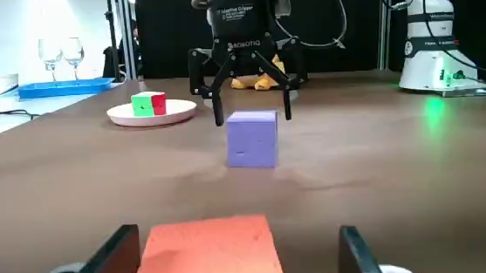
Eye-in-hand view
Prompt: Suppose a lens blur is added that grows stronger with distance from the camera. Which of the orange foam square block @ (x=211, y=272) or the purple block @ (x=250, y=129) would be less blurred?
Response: The orange foam square block

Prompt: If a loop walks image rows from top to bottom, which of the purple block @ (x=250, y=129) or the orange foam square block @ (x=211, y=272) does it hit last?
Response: The orange foam square block

